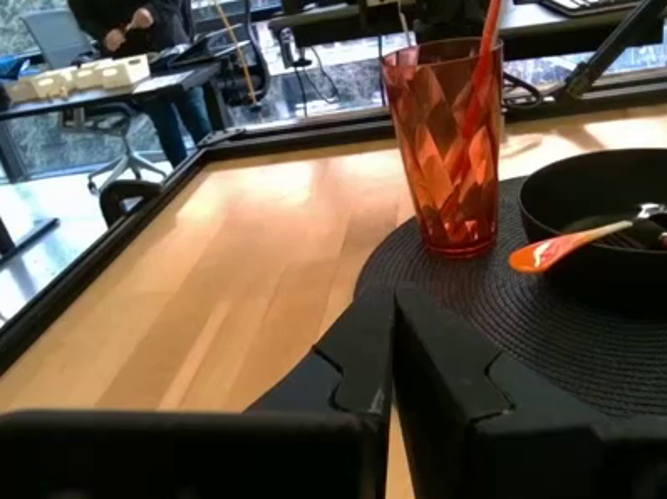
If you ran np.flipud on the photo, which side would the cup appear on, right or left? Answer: right
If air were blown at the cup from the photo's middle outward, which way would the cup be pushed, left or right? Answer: right
